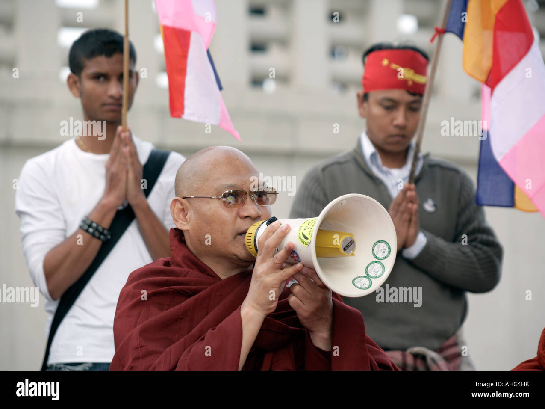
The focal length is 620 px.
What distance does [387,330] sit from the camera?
3595 millimetres

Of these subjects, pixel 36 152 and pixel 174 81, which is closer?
pixel 174 81

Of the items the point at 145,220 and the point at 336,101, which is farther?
the point at 336,101

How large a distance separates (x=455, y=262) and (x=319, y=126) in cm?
275

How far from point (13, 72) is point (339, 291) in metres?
4.47

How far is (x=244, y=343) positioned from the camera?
2.17 metres

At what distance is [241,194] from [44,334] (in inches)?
151

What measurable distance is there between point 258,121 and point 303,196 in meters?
2.30

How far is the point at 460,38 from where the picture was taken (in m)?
3.67

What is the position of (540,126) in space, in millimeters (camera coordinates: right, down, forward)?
(1502, -437, 3468)

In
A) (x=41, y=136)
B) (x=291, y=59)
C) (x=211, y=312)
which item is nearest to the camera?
(x=211, y=312)

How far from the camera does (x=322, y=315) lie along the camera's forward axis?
7.48 feet

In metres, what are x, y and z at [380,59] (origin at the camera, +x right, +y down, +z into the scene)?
(0.70, -0.95, 4.05)

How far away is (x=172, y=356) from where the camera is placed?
222 centimetres

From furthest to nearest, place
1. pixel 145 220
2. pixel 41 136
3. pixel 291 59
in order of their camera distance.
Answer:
pixel 291 59 > pixel 41 136 > pixel 145 220

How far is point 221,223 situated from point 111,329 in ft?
3.77

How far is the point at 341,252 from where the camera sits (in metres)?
2.17

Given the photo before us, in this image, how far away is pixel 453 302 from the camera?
12.3 ft

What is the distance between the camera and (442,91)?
6.70 metres

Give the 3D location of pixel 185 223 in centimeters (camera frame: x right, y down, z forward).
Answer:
(-37, 8, 265)

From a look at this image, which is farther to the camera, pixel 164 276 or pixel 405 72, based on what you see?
pixel 405 72

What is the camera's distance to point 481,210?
398 cm

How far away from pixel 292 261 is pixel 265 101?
3.98 meters
